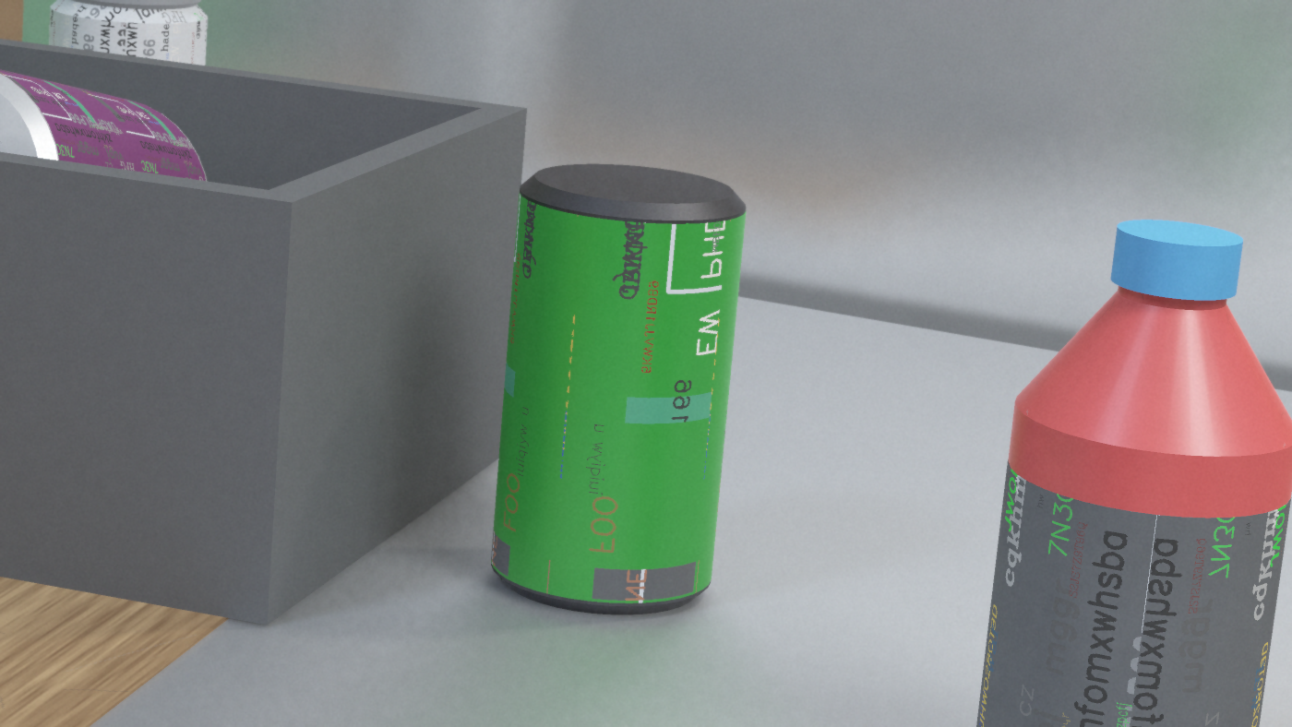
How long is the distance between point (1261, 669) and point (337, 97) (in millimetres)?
408

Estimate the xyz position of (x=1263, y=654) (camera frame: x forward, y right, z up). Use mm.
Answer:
(742, 149, -70)

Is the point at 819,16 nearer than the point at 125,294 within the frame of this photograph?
No

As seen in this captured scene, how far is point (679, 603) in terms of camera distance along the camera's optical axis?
90.0 centimetres

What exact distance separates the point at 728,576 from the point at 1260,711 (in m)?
0.226

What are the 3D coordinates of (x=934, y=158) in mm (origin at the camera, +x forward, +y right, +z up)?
(1306, 123, 87)

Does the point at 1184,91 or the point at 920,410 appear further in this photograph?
the point at 1184,91

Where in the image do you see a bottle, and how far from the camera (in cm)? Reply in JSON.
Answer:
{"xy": [1143, 507], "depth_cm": 71.6}

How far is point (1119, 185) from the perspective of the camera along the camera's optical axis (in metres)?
1.277

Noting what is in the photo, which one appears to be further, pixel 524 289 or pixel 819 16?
pixel 819 16

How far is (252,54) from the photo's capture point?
1425mm

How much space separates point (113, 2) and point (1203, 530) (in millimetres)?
641

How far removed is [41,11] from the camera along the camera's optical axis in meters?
1.465

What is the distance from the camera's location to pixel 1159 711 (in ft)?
2.385

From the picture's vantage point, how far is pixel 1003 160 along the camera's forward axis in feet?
4.247

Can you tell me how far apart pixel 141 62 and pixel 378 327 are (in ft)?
0.606

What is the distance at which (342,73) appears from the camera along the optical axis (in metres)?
1.408

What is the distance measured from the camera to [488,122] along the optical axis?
0.981 meters
